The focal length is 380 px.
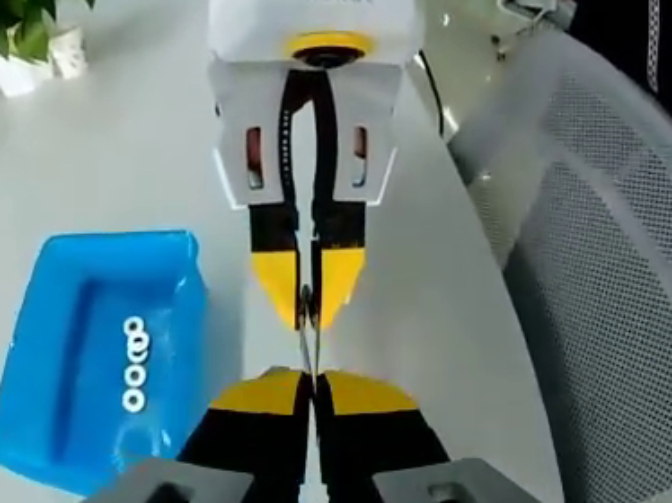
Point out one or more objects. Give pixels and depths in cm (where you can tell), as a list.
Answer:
- container [88, 344]: 22.4 cm
- mesh chair [627, 309]
- tweezers [309, 340]

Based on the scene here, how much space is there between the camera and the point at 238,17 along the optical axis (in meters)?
0.087

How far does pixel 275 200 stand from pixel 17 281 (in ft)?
0.893

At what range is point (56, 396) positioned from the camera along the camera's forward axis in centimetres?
19.5

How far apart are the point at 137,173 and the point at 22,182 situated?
16.0cm

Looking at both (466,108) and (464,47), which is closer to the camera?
(466,108)

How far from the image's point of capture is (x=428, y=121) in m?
0.389

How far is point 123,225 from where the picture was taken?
29.1 cm

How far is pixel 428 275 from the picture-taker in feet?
0.906

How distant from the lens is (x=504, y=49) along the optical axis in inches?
84.33

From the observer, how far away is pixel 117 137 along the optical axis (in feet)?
1.187

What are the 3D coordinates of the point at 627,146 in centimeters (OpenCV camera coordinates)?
(21.9, -6.8, 21.2)

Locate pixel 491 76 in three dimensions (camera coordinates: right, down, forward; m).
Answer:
(0.920, -0.979, 1.896)

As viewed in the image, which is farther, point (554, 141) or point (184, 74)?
point (184, 74)

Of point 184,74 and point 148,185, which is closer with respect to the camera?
point 148,185

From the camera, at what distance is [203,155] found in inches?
13.64

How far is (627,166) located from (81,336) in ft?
1.361

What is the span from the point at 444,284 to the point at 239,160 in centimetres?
18.0
